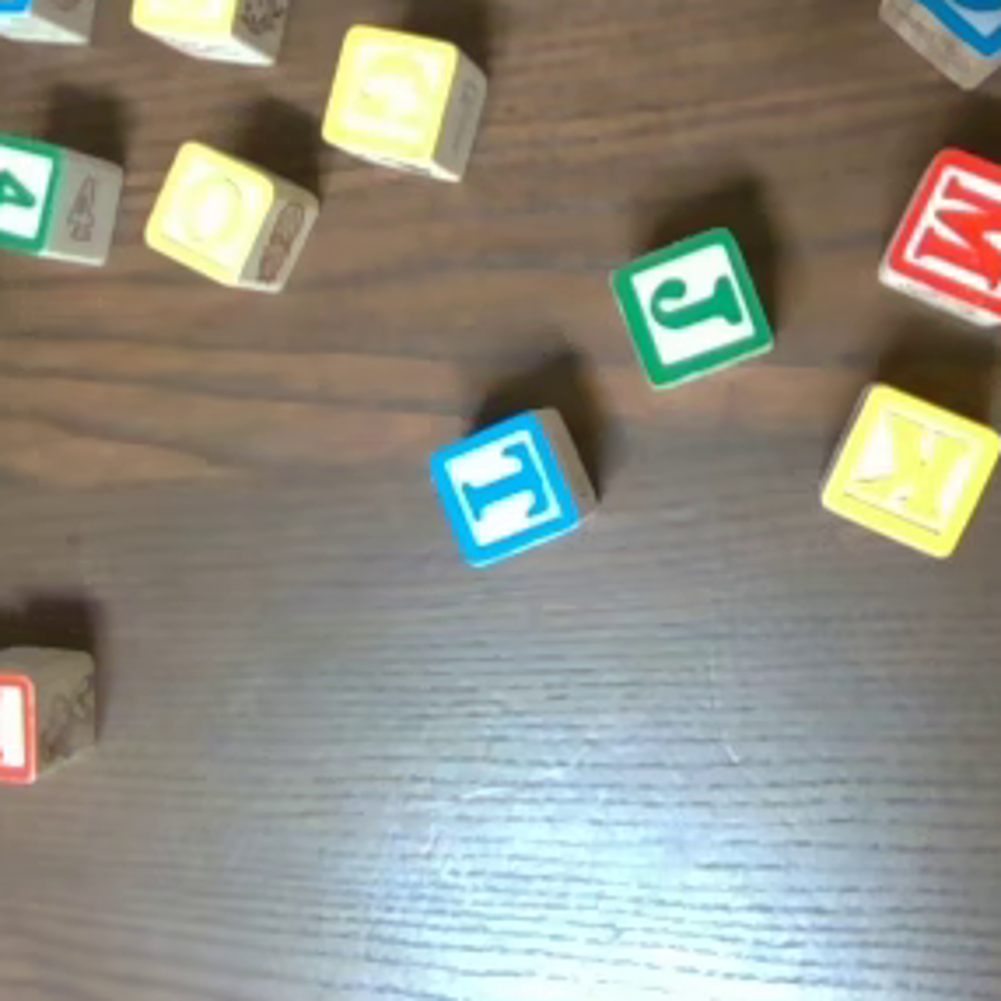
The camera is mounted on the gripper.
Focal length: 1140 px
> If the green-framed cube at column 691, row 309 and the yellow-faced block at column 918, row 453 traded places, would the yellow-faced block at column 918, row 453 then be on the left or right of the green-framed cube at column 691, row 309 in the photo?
left
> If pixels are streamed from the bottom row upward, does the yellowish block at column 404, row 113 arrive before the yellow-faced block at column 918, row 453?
no
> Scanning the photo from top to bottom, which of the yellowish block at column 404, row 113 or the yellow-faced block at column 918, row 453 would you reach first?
the yellowish block
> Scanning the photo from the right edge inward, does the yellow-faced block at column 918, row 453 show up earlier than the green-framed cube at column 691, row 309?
yes
